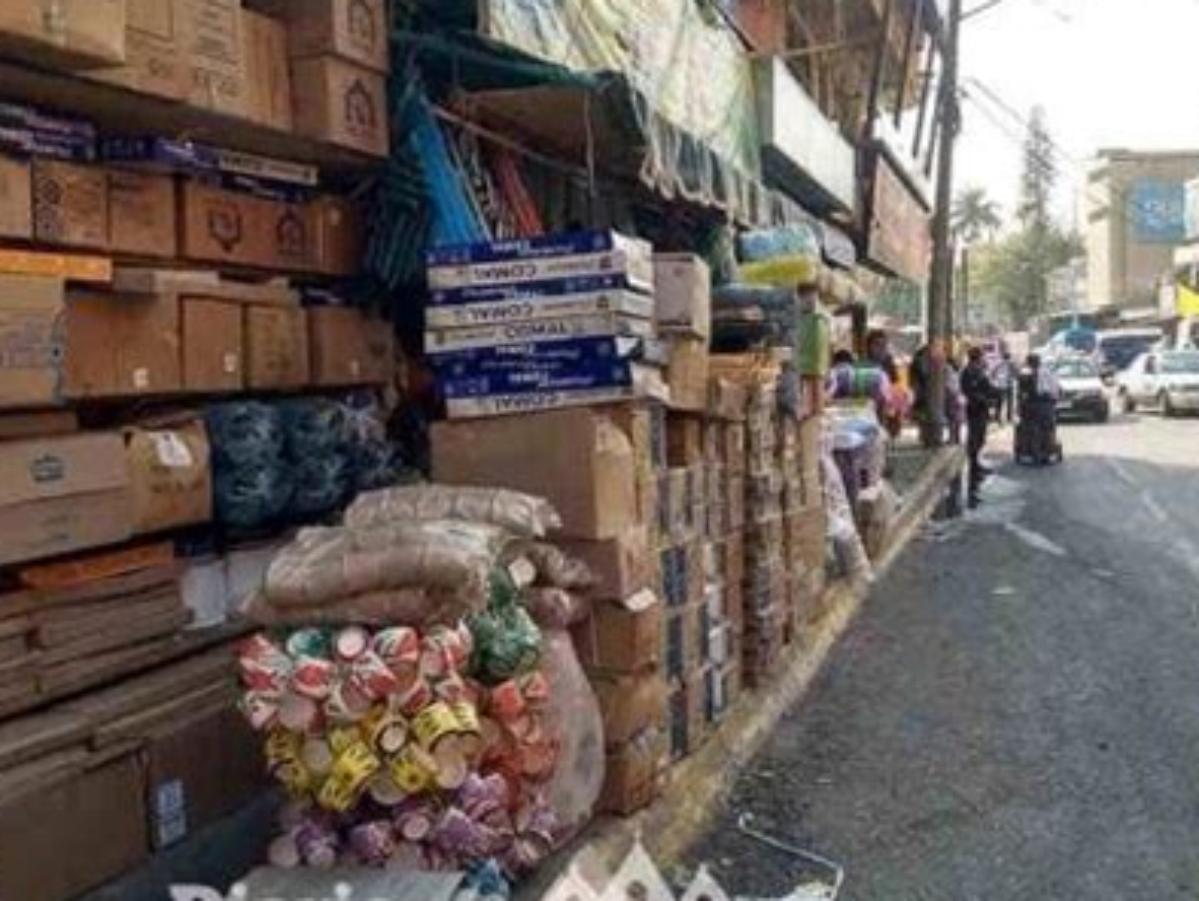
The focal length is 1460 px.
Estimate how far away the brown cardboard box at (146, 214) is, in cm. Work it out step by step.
Opposite edges: (143, 171), (143, 256)
Real size ≈ 27.7 cm
Size in pixels = 256 - 171 = 85 px
Distance = focal length * real size / size in pixels = 1460 * 27.7 / 85 = 475.8 cm
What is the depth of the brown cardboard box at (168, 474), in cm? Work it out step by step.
Opposite edges: (166, 424), (166, 531)
Real size ≈ 34.6 cm
Size in pixels = 531 - 424 = 107 px
Distance = focal length * real size / size in pixels = 1460 * 34.6 / 107 = 472.1 cm
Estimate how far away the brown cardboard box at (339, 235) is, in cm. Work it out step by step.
Opposite edges: (335, 195), (340, 275)
Real size ≈ 32.4 cm
Size in pixels = sqrt((340 - 335)^2 + (275 - 195)^2) = 80 px
Distance = focal length * real size / size in pixels = 1460 * 32.4 / 80 = 591.3 cm
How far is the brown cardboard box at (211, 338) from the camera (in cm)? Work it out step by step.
Opposite edges: (210, 297), (210, 392)
Real size ≈ 32.6 cm
Size in pixels = 392 - 297 = 95 px
Distance = focal length * real size / size in pixels = 1460 * 32.6 / 95 = 501.0 cm
